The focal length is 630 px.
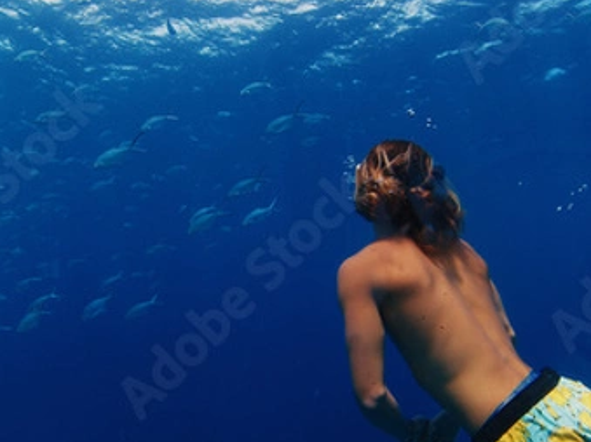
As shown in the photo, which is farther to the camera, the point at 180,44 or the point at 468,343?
the point at 180,44

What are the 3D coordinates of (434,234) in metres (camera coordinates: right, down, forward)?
(0.62, 0.06, 2.84)

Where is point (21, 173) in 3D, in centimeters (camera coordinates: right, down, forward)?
(-1292, -225, 2955)

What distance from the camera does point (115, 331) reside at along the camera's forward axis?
69097mm

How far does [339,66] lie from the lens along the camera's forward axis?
21.4 meters

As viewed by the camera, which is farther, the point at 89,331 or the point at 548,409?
the point at 89,331

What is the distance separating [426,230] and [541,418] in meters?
0.89

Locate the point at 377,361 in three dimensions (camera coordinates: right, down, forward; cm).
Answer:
(32, 56, 250)

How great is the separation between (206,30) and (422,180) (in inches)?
697

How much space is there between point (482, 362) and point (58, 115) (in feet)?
44.2

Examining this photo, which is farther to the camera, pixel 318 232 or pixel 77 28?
pixel 318 232

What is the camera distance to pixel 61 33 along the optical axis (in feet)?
64.1

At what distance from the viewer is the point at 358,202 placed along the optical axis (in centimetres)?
281

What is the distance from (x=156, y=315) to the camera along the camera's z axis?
5376 centimetres

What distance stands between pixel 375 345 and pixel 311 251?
41711 millimetres

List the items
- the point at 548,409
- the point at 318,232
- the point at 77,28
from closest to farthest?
the point at 548,409 < the point at 77,28 < the point at 318,232

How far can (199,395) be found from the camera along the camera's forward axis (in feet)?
244

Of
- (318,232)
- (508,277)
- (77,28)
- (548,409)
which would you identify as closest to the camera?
(548,409)

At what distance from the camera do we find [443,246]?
290 centimetres

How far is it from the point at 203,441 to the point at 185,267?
13.9m

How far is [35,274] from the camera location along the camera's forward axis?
46.5 meters

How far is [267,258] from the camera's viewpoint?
2084 inches

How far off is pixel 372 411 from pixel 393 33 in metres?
18.7
